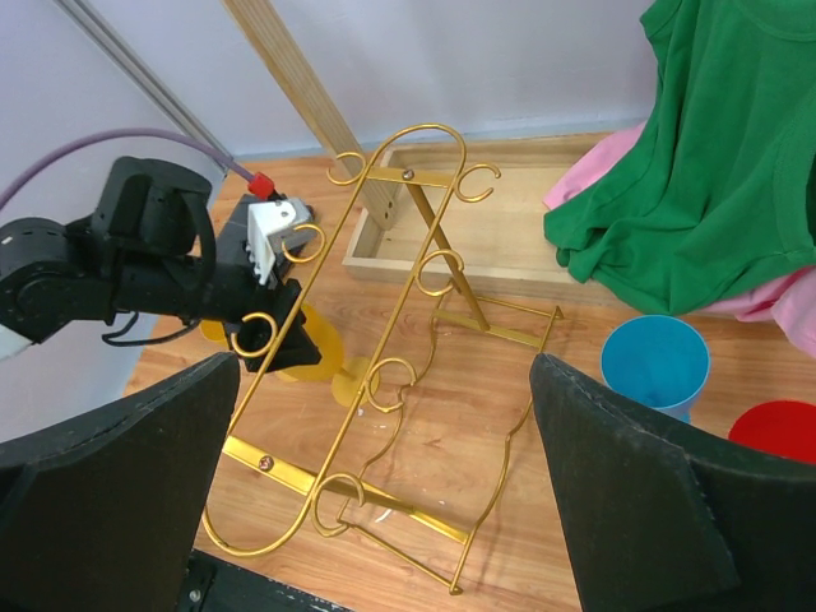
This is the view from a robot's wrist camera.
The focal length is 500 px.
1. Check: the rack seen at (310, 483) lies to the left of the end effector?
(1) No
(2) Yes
(2)
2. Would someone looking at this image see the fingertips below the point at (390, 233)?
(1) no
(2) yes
(2)
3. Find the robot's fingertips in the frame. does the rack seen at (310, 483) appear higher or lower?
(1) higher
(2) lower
(2)
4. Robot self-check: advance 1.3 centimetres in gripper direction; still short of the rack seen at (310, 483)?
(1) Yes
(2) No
(1)
